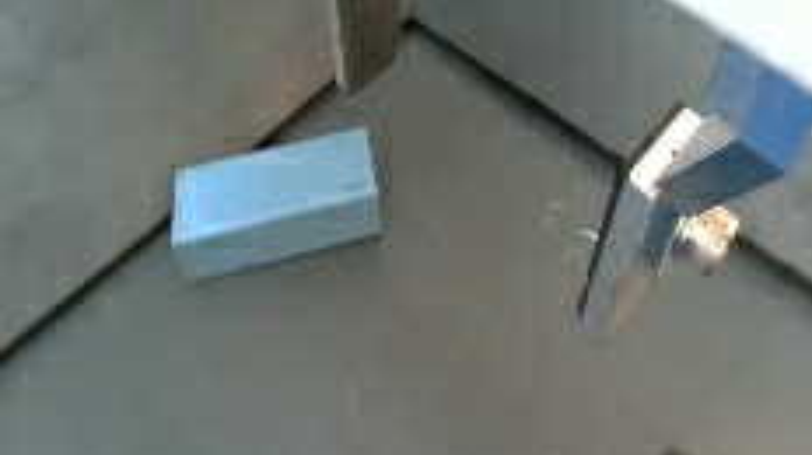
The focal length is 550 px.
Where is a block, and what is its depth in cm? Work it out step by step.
Position in the image: (306, 197)
Edge pixels: (172, 229), (373, 181)
Apparent size = sqrt((373 - 172)^2 + (229 - 181)^2) = 207 px
Real size: about 9.9 cm
Distance from the camera = focal length * real size / apparent size = 550 * 9.9 / 207 = 26.3 cm
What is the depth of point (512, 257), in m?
0.28
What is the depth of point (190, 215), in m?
0.27
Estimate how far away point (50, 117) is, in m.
0.26
